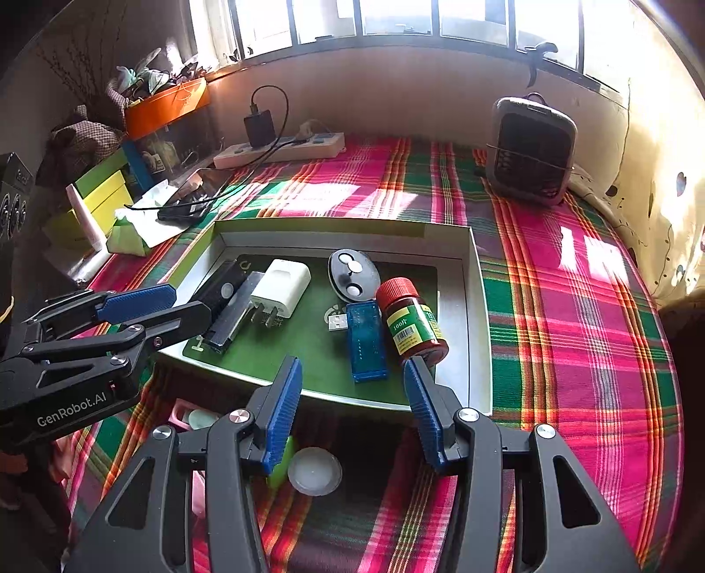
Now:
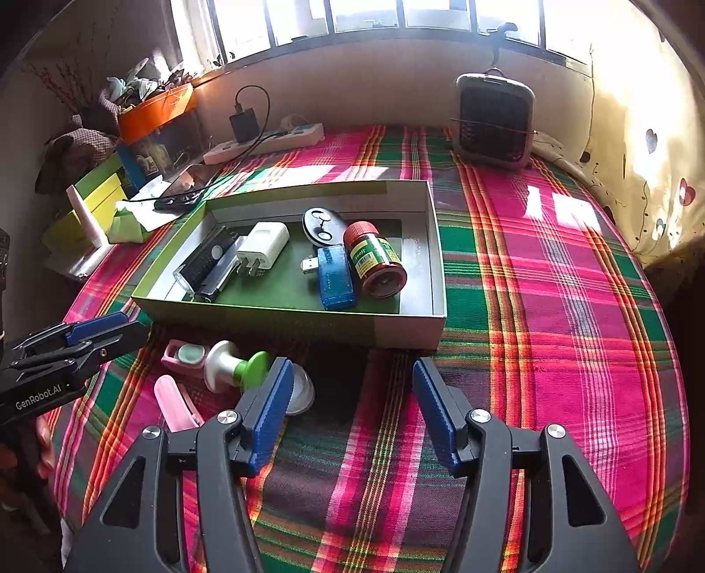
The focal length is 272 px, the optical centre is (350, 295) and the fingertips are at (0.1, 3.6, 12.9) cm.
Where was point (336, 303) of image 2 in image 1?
[368, 377]
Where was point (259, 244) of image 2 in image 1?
[277, 289]
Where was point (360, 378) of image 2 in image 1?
[390, 461]
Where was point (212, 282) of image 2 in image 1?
[222, 329]
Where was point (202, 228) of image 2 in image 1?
[210, 253]
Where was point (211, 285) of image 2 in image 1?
[221, 333]
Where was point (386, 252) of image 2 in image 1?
[430, 325]
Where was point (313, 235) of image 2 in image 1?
[340, 288]
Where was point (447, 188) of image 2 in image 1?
[482, 227]
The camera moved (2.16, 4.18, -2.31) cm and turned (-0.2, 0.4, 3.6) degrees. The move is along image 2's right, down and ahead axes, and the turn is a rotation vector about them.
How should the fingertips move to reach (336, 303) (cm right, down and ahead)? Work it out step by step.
In image 1: (368, 377)
Lens distortion: small
With the camera's turn undone = (368, 377) rotated by (0.2, -0.4, -3.6) degrees = (371, 375)
Shift in y = 375 - 303 = 72 px
Pixels from centre = 375 - 295 = 80 px
Depth = (focal length * move down - pixels from centre * move ahead) / shift = (272 * 4.18 - 80 * (-2.31)) / 72 = (1136.96 - (-184.8)) / 72 = 1321.76 / 72 = 18.4 cm
Right of the camera = (x - centre x) * depth / focal length = (336 - 350) * 18.4 / 272 = -0.9 cm
Down from the camera = (y - centre y) * depth / focal length = (303 - 295) * 18.4 / 272 = 0.5 cm
From the fingertips = (right, down, depth) - fingertips = (-0.9, 0.5, 18.4) - (0.1, 3.6, 12.9) = (-1.0, -3.1, 5.5) cm
Is that point where the fingertips would close? no
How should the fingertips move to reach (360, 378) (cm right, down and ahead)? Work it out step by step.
In image 1: (390, 461)
Lens distortion: too large to triangulate
Depth by eye: about 15.4 cm
Right of the camera: about 0.6 cm
Down from the camera: about 4.9 cm
From the fingertips = (right, down, depth) - fingertips = (0.6, 4.9, 15.4) - (0.1, 3.6, 12.9) = (0.5, 1.3, 2.5) cm
Is that point where the fingertips would close? no
